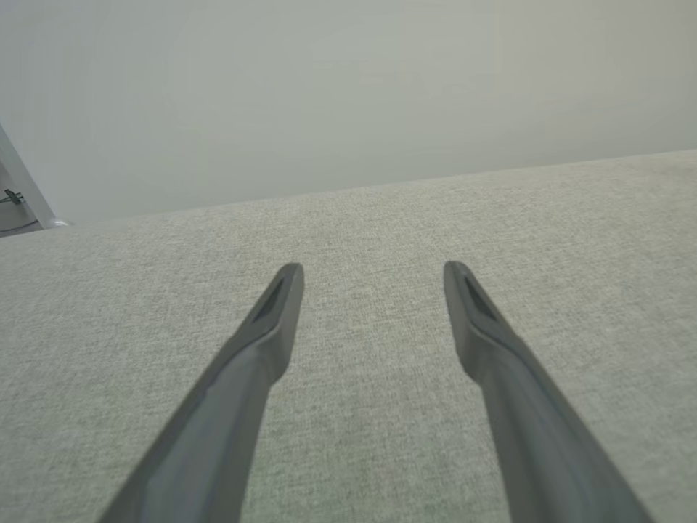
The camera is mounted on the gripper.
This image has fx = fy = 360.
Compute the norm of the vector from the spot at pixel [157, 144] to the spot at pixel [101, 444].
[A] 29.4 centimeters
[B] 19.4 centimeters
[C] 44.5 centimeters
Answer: C
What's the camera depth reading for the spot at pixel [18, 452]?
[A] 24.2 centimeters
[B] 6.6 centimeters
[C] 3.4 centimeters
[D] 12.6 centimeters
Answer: D
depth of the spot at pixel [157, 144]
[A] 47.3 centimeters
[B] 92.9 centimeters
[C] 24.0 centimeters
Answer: A
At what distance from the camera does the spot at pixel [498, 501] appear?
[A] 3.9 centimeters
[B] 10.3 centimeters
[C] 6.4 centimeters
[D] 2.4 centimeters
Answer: B
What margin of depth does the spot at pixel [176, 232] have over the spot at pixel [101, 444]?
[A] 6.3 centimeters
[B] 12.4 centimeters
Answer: B
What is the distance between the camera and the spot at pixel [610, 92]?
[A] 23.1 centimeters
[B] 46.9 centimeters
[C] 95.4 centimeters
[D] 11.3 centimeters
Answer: B
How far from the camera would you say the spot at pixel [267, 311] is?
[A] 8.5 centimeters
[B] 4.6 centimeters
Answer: A
